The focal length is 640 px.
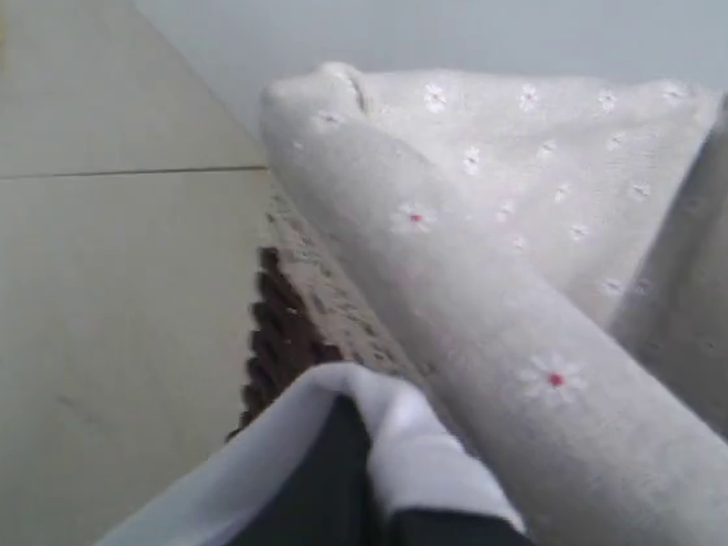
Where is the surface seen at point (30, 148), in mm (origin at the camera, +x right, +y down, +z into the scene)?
(-419, -157, 811)

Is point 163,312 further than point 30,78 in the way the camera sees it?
No

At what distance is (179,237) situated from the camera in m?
0.74

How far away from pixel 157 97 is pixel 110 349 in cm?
56.8

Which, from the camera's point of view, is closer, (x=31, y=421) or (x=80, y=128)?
(x=31, y=421)

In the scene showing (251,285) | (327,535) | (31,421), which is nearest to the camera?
(327,535)

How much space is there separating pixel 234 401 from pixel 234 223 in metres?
0.29

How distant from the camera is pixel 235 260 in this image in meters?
0.73

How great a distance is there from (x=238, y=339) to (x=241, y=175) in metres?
0.33

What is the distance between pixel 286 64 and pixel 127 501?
624 mm

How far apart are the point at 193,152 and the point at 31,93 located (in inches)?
9.95

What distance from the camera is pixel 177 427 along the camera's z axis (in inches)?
20.88

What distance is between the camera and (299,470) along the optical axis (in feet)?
0.29

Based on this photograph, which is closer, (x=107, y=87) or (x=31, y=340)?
(x=31, y=340)

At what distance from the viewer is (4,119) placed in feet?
2.79

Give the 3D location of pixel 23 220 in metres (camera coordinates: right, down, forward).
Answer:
(-0.365, -0.056, 0.694)

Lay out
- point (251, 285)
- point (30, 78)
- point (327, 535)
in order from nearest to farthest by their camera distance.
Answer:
point (327, 535)
point (251, 285)
point (30, 78)

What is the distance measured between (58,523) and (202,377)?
0.549 ft

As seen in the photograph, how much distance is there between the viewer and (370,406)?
10.8 centimetres

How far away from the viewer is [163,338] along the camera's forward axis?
0.60 metres

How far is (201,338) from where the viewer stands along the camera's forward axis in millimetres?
617

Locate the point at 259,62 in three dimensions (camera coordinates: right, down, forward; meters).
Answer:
(-0.155, -0.312, 0.948)

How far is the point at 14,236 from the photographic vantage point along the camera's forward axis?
67.1 cm
